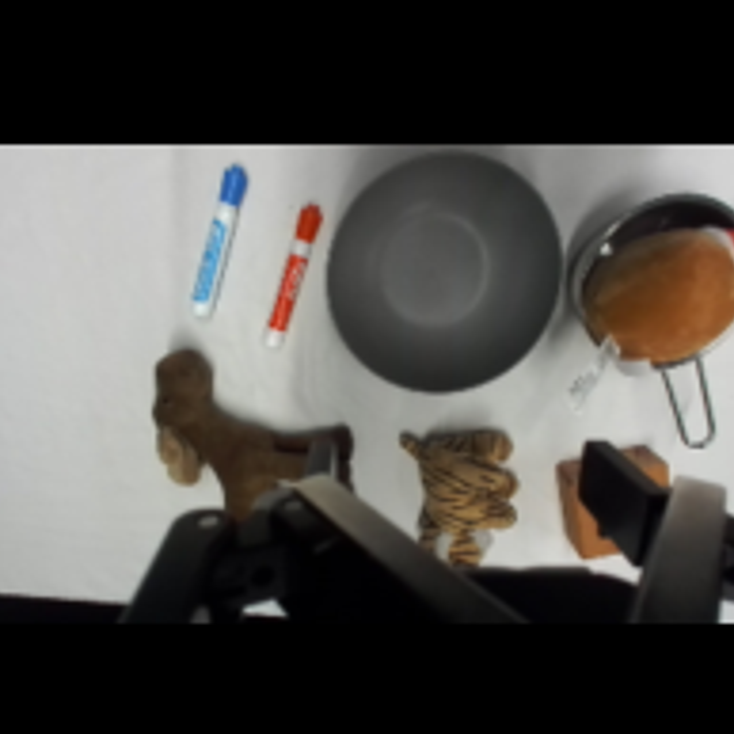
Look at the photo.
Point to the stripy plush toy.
[458, 484]
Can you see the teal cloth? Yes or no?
No.
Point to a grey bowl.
[446, 268]
